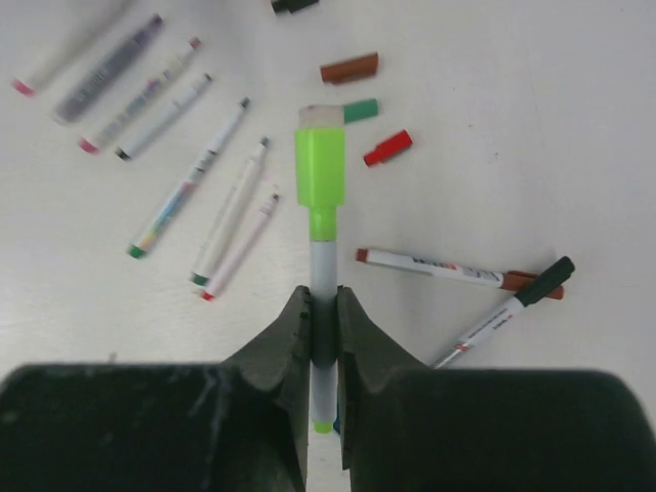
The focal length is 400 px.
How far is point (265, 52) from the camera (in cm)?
28.7
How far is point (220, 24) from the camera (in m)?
0.289
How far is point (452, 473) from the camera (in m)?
0.030
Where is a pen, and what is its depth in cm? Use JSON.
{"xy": [141, 245], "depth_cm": 27.1}
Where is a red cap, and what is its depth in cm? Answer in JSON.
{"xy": [397, 142], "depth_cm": 27.1}
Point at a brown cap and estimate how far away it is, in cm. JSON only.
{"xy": [361, 67], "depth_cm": 27.6}
